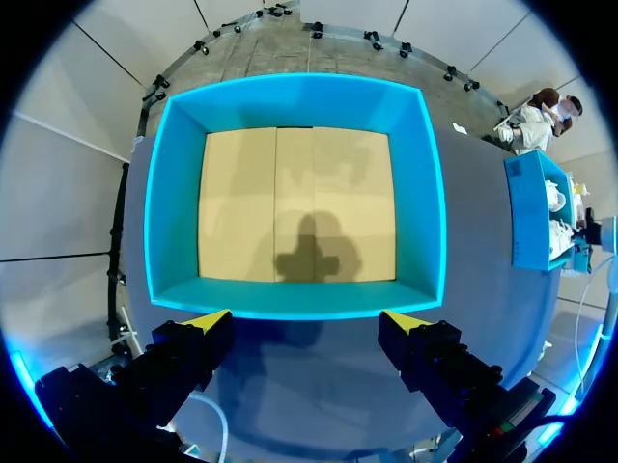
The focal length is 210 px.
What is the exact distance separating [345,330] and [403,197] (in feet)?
0.841

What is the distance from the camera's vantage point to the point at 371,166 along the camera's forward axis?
0.341 meters

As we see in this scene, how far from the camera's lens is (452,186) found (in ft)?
1.133

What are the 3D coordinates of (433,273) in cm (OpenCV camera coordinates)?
(15.8, 4.7, 22.0)

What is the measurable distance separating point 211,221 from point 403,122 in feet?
1.214

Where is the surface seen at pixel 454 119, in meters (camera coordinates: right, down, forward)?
(1.202, -0.958, 1.141)

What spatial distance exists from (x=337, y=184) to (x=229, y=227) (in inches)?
7.93

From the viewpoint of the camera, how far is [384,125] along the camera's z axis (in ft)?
1.031

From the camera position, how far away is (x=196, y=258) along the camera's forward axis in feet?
1.097

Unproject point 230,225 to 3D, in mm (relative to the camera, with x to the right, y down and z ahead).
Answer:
(-134, -19, 339)

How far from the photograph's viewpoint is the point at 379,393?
0.342m

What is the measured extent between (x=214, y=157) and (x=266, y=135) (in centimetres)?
10.7

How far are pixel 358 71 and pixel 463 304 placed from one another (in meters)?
1.600

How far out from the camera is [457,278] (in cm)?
34.5

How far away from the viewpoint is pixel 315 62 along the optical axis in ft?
3.700

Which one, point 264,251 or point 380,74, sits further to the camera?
point 380,74

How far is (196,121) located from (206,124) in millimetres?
23

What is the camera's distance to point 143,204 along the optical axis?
34.0cm

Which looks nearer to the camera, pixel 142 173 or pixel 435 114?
pixel 142 173

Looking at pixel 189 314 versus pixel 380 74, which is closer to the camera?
pixel 189 314

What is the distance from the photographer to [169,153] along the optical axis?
9.22 inches
